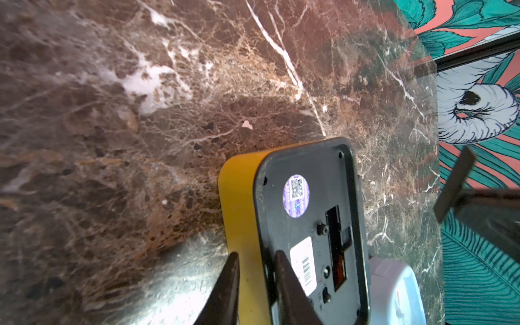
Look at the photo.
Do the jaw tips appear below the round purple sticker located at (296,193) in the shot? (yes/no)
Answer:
Yes.
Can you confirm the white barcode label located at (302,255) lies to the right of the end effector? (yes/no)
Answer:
yes
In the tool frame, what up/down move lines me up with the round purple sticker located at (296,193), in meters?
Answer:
Shift 0.02 m up.
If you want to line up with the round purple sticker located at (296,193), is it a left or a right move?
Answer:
From what I can see, right.
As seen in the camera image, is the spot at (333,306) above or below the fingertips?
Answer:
The spot at (333,306) appears below the fingertips in the camera image.
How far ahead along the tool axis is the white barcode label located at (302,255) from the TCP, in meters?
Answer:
It's 0.01 m.
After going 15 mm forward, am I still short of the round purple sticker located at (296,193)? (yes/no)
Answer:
yes
